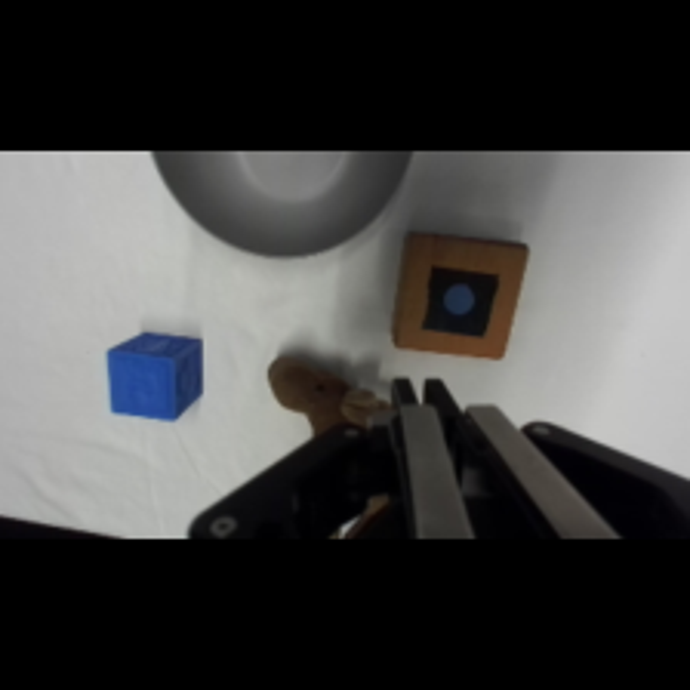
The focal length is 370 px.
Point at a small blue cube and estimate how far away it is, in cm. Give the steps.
Pixel: (152, 377)
Edge pixels: (155, 337), (155, 417)
Size in the image = 417 - 337 = 80 px
Real size ~ 7.0 cm
Distance from the camera = focal length * real size / size in the image = 370 * 7.0 / 80 = 32.4 cm
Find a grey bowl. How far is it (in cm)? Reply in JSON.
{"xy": [260, 201], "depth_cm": 29.9}
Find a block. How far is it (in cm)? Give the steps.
Pixel: (457, 297)
Edge pixels: (398, 288), (514, 303)
Size in the image = sqrt((514 - 398)**2 + (303 - 288)**2) = 117 px
Real size ~ 8.9 cm
Distance from the camera = focal length * real size / size in the image = 370 * 8.9 / 117 = 28.1 cm
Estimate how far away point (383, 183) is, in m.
0.264
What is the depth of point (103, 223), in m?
0.320
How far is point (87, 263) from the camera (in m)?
0.330
